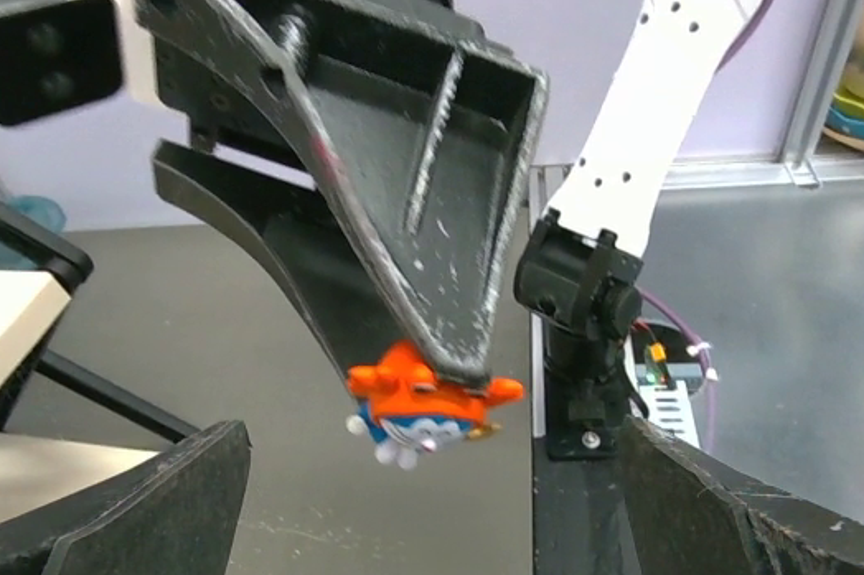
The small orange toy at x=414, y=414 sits 0.6 cm from the gripper's fingertips.
